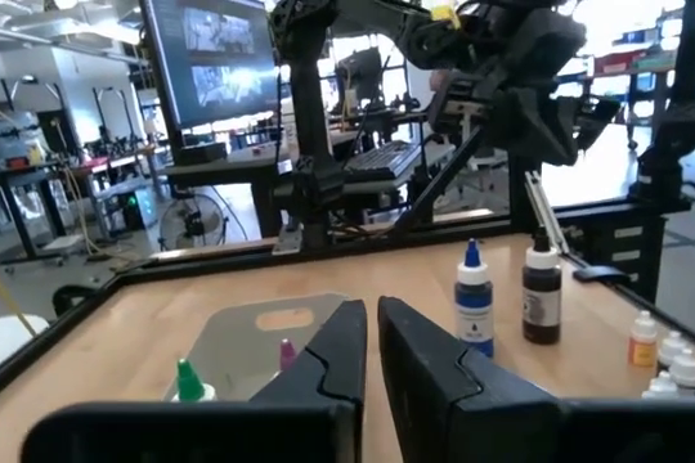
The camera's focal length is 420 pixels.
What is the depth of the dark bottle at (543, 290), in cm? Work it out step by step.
Actual size ≈ 3.5 cm
Endpoints: (523, 290), (561, 290)
Size in pixels = 561 − 523 = 38 px
Depth = focal length × actual size / size in pixels = 420 × 3.5 / 38 = 38.7 cm
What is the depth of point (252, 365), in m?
0.427
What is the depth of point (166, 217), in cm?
333.4
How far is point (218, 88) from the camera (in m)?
1.327
